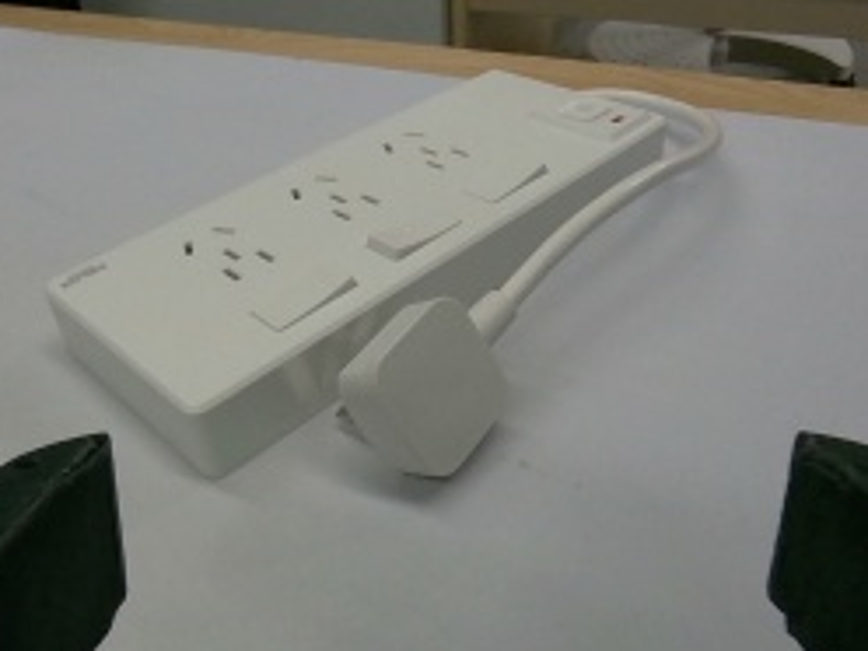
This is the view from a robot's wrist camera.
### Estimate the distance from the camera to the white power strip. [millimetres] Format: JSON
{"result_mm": 209}

